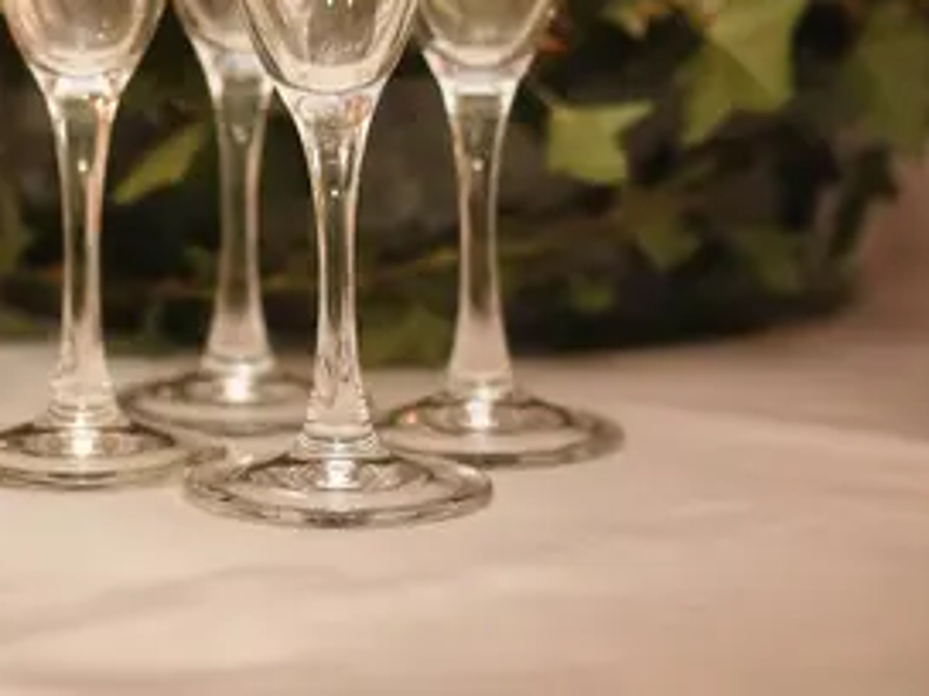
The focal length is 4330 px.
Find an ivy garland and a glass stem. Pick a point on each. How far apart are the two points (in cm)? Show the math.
Ivy garland: pixel (609, 131), depth ≈ 116.2 cm
Glass stem: pixel (336, 274), depth ≈ 100.5 cm
Difference in the image plane ≈ 8.8 cm
Depth difference = 116.2 - 100.5 = 15.7 cm
Total distance = sqrt(difference in the image plane^2 + depth difference^2) = sqrt(8.8^2 + 15.7^2) = 18.0 cm
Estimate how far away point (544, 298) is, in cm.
119.8
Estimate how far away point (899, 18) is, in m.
1.254
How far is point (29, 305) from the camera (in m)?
1.245
